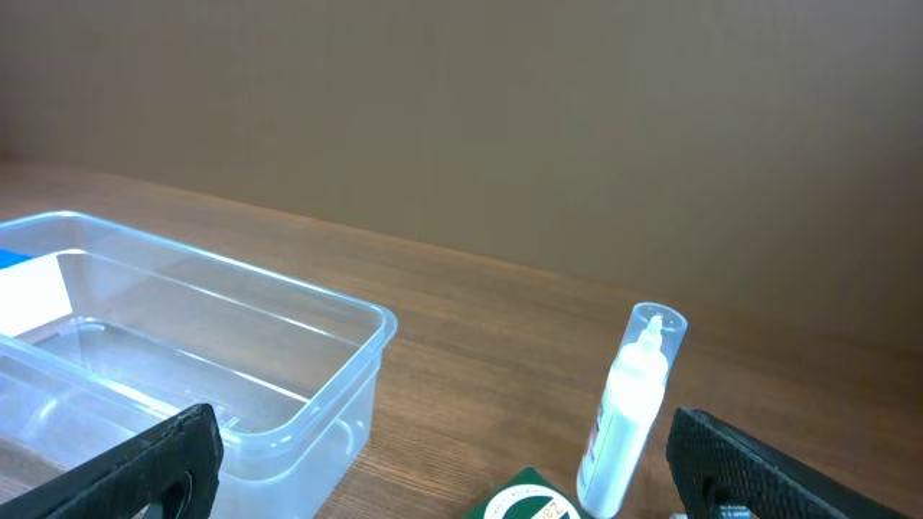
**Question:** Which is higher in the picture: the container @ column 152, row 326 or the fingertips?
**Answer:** The container @ column 152, row 326

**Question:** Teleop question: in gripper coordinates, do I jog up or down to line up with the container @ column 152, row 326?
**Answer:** Down

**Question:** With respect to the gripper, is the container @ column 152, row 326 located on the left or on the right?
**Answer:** Left

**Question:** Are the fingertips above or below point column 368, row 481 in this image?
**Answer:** Above

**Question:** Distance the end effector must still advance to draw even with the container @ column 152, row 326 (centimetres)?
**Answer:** About 26.3 centimetres

